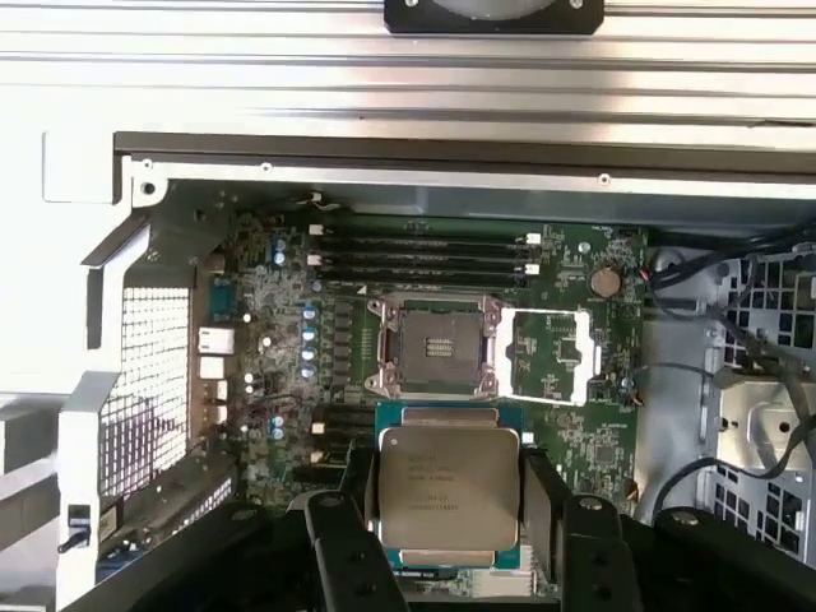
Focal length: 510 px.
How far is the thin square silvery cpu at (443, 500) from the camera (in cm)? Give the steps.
Real span ~ 5.0 cm
Edge pixels: (442, 566), (447, 402)
Apparent span = sqrt((447 - 442)**2 + (566 - 402)**2) = 164 px
Depth = focal length * real span / apparent span = 510 * 5.0 / 164 = 15.5 cm
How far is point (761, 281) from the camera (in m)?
0.327
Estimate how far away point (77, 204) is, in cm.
21.1
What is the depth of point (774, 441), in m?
0.275
